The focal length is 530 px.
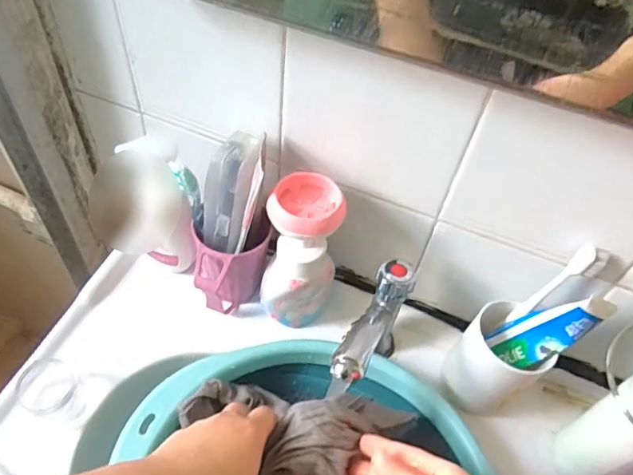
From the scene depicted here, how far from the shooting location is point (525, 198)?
0.423 meters

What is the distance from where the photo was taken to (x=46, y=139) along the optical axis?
0.557 m

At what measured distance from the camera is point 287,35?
1.315ft

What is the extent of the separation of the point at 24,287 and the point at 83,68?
116.3cm

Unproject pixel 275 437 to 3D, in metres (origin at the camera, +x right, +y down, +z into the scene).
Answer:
(-0.031, 0.153, 0.405)

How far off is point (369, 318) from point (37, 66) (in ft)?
1.285

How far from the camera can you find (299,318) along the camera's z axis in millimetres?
546

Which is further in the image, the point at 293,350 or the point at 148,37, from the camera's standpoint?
the point at 293,350

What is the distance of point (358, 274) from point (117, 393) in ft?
0.889

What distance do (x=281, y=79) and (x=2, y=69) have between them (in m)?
0.262

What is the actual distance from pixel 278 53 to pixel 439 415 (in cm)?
34.3

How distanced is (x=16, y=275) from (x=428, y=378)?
1327 millimetres

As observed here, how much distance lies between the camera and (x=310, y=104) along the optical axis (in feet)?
1.455

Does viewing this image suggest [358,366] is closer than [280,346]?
Yes

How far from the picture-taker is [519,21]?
295 mm

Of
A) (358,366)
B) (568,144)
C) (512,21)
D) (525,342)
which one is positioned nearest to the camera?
(512,21)

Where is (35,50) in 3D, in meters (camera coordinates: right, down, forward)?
(-0.263, -0.175, 0.495)

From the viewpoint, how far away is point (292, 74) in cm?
42.5

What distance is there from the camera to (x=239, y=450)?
1.158 feet

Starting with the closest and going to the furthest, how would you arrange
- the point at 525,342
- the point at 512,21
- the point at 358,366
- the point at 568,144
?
the point at 512,21 → the point at 568,144 → the point at 358,366 → the point at 525,342

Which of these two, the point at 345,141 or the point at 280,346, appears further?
the point at 280,346

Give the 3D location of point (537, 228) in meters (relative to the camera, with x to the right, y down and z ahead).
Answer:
(0.181, -0.007, 0.441)

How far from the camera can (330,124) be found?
0.453 m
